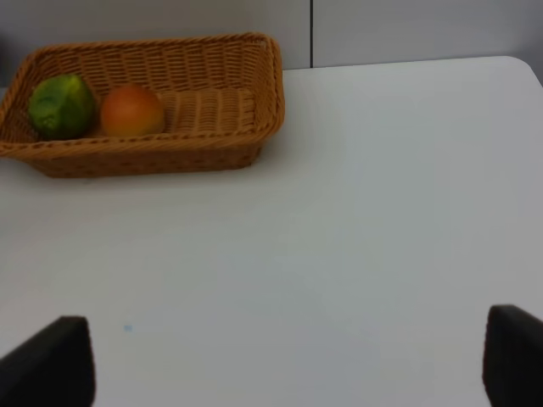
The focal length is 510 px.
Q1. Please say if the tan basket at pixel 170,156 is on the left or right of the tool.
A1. I'd say left.

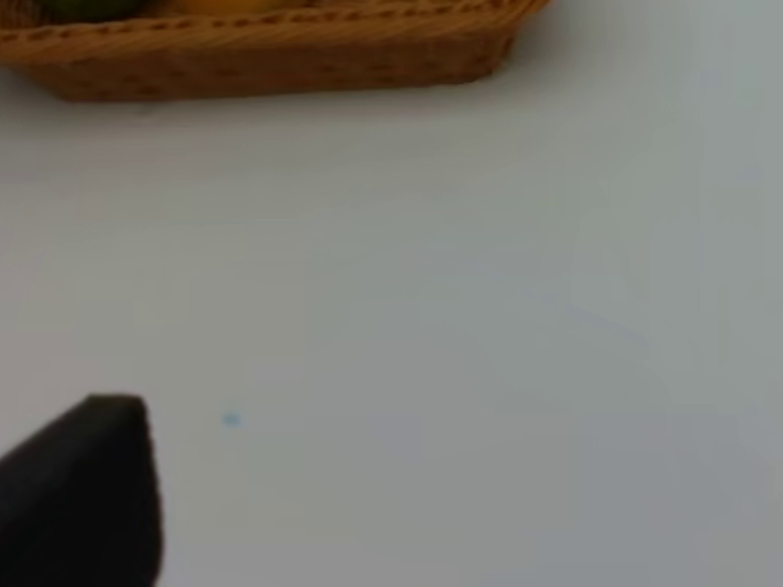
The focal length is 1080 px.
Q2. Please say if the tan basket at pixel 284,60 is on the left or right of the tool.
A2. I'd say left.

